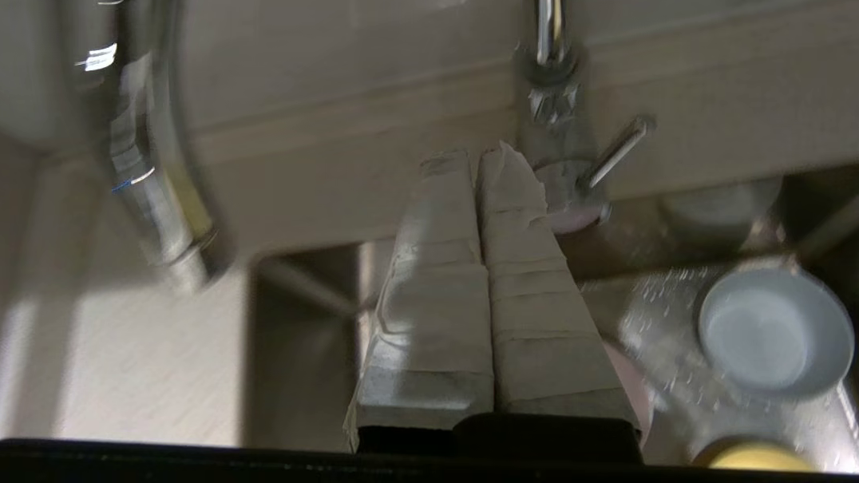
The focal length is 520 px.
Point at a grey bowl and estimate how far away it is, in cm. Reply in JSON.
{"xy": [773, 326], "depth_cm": 48.6}
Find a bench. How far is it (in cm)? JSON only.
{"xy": [746, 124], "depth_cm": 36.5}
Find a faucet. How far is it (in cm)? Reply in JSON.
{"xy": [546, 4], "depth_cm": 24.3}
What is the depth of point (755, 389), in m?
0.478
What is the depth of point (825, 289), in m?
0.471
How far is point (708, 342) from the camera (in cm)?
50.4
